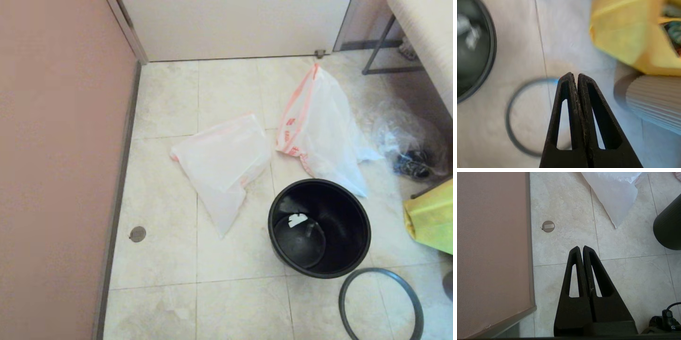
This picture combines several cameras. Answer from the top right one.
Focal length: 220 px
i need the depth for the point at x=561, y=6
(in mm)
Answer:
677 mm.
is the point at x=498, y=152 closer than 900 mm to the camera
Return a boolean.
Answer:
True
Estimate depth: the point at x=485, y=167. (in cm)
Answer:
66.8 cm.
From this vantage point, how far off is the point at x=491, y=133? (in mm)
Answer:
665 mm.
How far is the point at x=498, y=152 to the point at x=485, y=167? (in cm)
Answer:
6.2 cm.
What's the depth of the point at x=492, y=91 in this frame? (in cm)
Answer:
65.9 cm.
